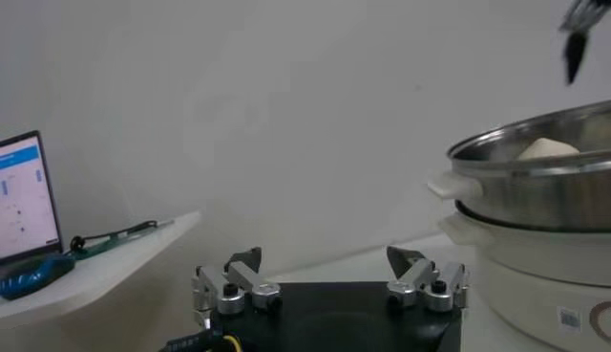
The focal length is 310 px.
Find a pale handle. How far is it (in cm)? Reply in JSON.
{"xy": [452, 186], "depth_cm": 37.0}
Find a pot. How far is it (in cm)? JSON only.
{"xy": [544, 193], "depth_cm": 28.8}
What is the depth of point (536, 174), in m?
0.287
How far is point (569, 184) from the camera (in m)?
0.271
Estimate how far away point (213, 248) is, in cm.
75.5
